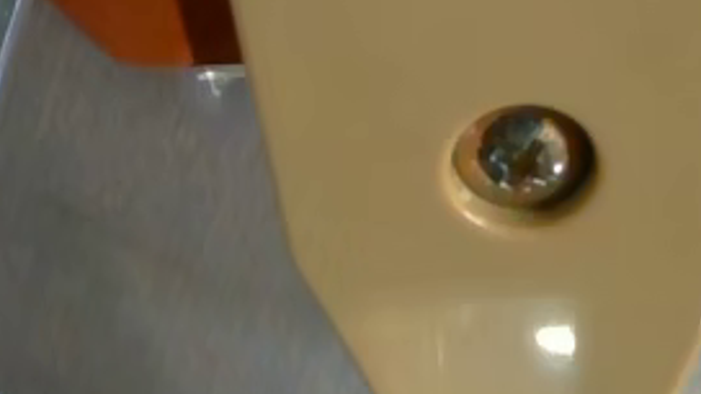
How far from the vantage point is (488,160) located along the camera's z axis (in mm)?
61

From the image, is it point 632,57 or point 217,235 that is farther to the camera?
point 217,235

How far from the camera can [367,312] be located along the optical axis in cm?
6.8

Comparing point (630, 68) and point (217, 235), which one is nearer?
point (630, 68)

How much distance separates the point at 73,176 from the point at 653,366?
13.5 cm

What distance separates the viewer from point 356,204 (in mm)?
64

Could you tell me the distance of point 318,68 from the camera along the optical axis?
5.9cm

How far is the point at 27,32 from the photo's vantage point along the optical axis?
0.16m

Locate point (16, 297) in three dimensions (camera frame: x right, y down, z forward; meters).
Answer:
(-0.066, 0.021, 0.190)

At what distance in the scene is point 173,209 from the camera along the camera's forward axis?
178 millimetres

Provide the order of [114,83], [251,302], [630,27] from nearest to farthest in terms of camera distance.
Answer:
1. [630,27]
2. [114,83]
3. [251,302]

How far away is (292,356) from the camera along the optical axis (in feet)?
0.63

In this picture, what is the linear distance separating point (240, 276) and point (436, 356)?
0.12 metres

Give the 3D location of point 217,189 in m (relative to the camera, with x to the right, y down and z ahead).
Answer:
(-0.025, -0.002, 0.176)

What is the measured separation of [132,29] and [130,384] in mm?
149

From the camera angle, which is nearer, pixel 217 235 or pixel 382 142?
pixel 382 142

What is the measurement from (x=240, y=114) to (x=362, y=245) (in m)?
0.11

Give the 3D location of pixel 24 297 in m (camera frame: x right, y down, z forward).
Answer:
(-0.065, 0.021, 0.190)

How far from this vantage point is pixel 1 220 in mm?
182

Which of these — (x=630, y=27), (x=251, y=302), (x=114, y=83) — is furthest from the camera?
(x=251, y=302)

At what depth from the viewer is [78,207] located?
179mm

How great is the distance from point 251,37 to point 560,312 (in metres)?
0.03

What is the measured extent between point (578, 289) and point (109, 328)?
147 mm
